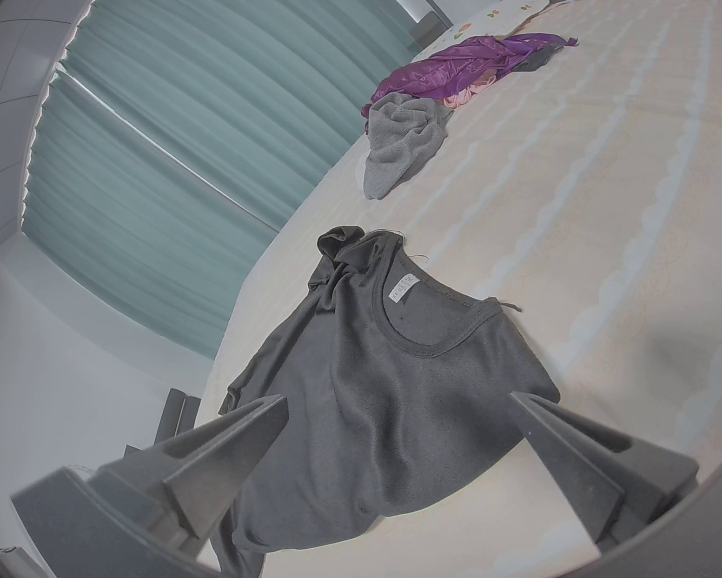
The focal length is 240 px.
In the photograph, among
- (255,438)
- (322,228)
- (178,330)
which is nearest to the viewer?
(255,438)

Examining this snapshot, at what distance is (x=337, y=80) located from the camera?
1.18 metres

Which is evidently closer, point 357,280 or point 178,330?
point 357,280

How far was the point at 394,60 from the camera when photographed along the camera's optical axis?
1.14 metres

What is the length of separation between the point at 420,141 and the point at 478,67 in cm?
24.2

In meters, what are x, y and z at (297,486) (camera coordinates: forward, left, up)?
(0.199, 0.068, -0.195)

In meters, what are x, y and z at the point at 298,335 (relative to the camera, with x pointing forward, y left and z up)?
(0.375, 0.099, -0.074)

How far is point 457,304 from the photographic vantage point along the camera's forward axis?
0.18m

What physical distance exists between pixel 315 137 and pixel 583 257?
1626mm

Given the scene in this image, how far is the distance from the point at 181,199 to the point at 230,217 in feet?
1.29

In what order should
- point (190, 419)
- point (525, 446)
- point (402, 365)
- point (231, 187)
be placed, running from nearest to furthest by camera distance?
point (525, 446), point (402, 365), point (231, 187), point (190, 419)

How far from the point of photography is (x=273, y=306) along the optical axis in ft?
1.96

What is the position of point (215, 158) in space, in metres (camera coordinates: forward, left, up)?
(1.332, 0.962, 0.823)

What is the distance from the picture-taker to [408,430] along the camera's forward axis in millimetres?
148

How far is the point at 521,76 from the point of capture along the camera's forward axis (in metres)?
0.27

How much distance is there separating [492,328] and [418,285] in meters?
0.10

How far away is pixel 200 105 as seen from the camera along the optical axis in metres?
1.12

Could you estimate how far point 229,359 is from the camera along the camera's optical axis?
71.7 centimetres

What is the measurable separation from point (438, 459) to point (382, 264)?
0.20 metres

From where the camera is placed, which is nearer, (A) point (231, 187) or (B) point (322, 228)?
(B) point (322, 228)

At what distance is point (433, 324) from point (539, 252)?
0.10m

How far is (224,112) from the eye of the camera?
1.18 meters

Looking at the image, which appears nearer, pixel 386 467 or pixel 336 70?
pixel 386 467
